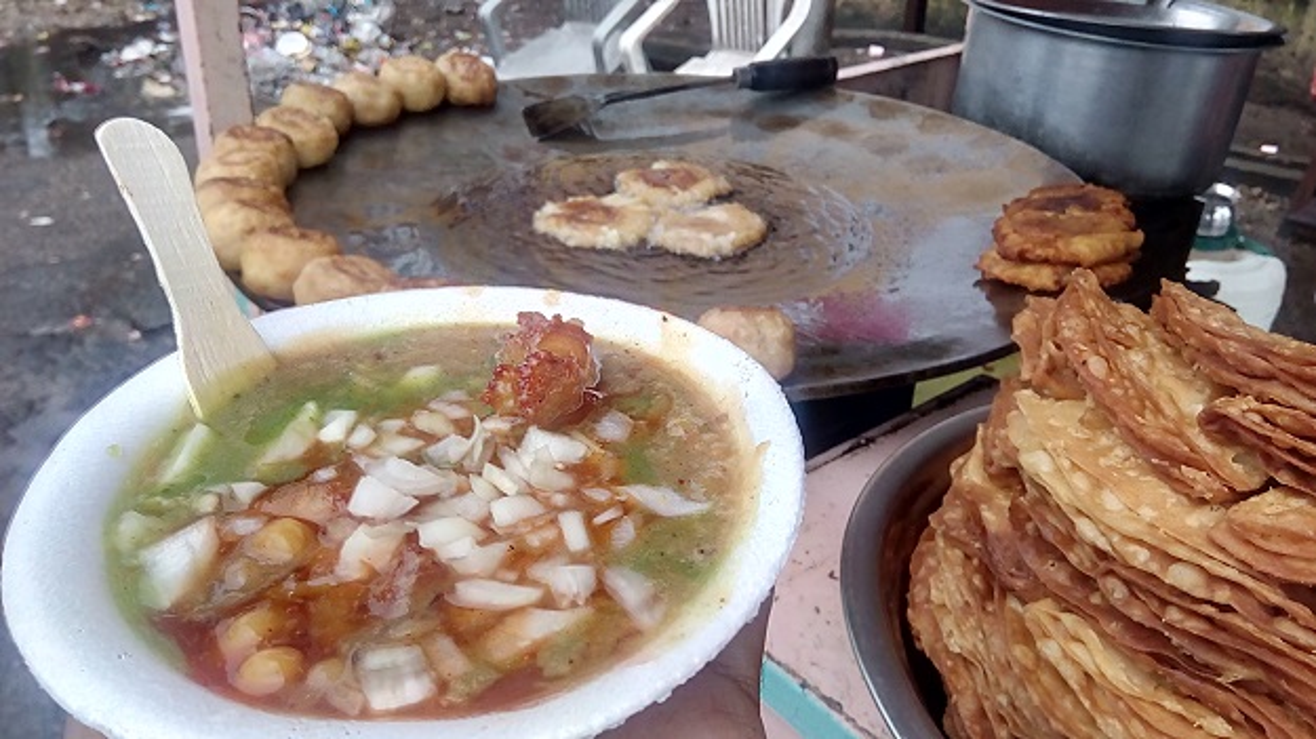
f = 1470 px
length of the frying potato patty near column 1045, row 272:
7.8 centimetres
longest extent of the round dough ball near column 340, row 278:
4.8 centimetres
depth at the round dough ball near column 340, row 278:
70.2 centimetres
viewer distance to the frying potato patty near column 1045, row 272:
76.1 centimetres
